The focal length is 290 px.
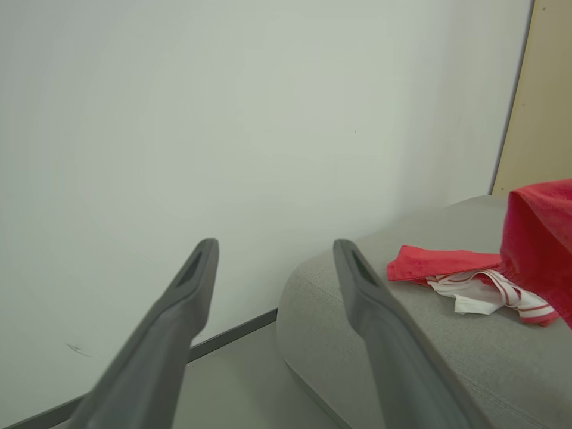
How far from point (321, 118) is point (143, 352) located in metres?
0.893

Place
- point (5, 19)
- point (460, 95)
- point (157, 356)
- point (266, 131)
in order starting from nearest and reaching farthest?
1. point (157, 356)
2. point (5, 19)
3. point (266, 131)
4. point (460, 95)

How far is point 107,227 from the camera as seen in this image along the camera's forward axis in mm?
622

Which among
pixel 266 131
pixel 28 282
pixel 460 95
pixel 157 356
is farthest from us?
pixel 460 95

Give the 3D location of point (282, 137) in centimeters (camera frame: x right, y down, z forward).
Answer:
(-1.0, -21.6, 82.5)

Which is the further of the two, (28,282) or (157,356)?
(28,282)

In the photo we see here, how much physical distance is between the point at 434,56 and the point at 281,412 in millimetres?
1308

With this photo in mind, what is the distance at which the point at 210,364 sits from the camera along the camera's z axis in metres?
0.828

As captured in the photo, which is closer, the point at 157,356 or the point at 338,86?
the point at 157,356

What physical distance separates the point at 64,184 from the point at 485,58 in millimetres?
1750

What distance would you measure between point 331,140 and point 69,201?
72.0cm

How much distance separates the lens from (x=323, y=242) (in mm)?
1059

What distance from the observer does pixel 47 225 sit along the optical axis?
0.555 m

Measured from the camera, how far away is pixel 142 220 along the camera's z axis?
662 mm

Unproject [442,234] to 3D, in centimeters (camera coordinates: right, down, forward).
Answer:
(41.4, 5.4, 78.1)

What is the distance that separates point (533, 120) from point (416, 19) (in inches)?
34.17

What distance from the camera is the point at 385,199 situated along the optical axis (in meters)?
1.220

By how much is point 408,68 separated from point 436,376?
1.219 m

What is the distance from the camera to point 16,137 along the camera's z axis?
490 mm

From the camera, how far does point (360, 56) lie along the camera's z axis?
2.950 ft

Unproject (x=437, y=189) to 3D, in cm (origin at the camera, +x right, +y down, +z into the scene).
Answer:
(74.9, -12.4, 145.2)

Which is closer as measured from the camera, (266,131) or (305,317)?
(305,317)

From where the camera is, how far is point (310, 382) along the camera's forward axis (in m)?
0.623
